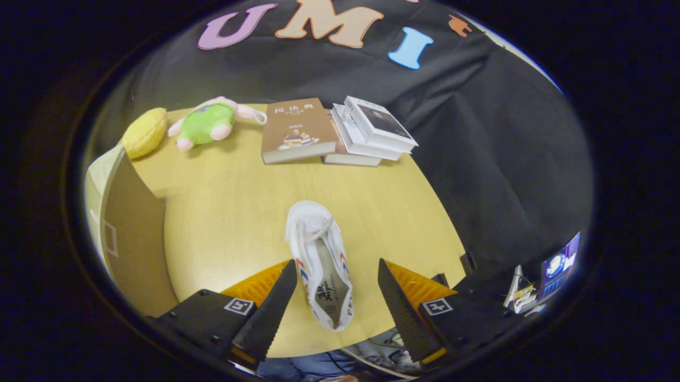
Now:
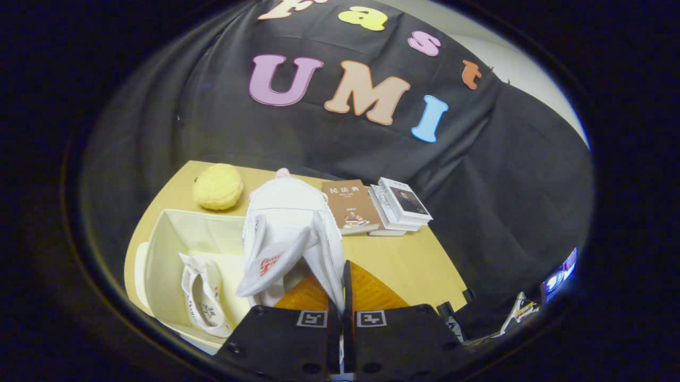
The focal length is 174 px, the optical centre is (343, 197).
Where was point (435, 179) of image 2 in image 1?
[421, 110]
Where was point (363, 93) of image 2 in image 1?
[324, 19]
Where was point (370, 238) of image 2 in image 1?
[326, 167]
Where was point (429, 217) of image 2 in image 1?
[413, 142]
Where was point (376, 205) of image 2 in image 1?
[338, 124]
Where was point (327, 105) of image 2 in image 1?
[279, 33]
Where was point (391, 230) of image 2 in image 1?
[358, 156]
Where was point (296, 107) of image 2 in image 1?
[245, 44]
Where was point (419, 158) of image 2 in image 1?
[400, 84]
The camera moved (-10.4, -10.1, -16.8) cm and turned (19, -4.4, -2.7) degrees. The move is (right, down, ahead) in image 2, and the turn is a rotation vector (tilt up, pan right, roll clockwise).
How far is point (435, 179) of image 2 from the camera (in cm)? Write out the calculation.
In image 1: (421, 110)
Lens distortion: too large to triangulate
Depth ≈ 103.9 cm
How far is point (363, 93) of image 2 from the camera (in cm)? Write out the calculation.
In image 1: (324, 19)
Lens distortion: too large to triangulate
Depth ≈ 68.2 cm
